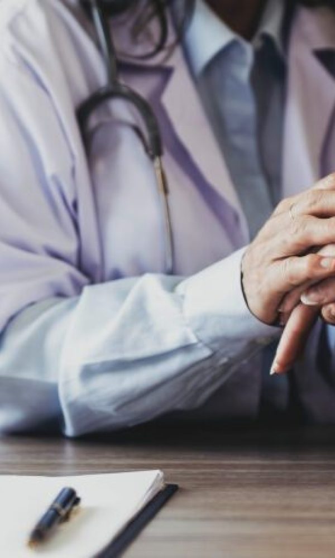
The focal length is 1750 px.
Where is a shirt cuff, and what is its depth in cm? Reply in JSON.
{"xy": [221, 306], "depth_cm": 183.3}
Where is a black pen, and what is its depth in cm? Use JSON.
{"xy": [54, 515], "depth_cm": 147.8}
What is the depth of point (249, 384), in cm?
199.7
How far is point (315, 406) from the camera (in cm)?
204.3
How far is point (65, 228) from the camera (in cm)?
206.7
